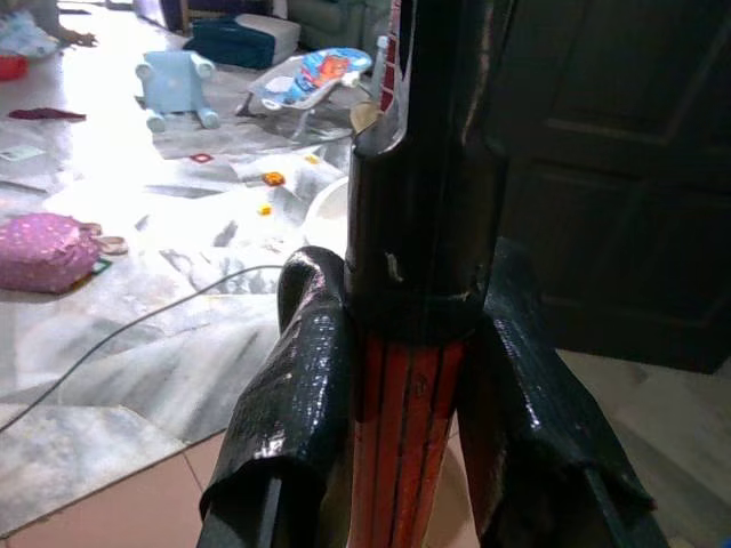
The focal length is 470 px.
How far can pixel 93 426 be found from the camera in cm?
92.0

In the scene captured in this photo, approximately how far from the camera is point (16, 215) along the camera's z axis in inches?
55.94

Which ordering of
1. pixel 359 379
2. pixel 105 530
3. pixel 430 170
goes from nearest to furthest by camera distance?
pixel 430 170 → pixel 359 379 → pixel 105 530

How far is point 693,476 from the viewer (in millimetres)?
987

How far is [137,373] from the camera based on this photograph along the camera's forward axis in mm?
1029

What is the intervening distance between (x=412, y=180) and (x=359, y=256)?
0.049 ft

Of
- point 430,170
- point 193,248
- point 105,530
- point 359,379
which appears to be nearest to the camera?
point 430,170

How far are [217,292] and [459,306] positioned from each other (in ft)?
4.182

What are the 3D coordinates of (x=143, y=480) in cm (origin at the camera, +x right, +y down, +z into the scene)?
(-41.7, 38.6, 85.3)

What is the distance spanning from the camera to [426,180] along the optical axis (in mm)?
62

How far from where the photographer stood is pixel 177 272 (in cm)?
131.6

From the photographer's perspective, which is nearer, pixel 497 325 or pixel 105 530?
pixel 497 325

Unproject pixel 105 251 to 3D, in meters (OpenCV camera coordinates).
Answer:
(-0.763, -0.060, 1.339)

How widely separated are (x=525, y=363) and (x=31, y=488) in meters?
1.044

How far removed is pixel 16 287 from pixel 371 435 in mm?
1380

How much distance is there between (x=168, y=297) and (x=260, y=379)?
50.09 inches

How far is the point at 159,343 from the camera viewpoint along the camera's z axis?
110.6 centimetres

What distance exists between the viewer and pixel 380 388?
0.080 metres

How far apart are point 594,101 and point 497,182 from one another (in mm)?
991

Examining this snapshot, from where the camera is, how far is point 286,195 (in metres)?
1.730

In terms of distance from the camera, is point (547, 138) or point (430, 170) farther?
point (547, 138)

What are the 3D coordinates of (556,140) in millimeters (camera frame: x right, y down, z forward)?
(387, -270, 945)

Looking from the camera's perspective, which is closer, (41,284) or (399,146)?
(399,146)
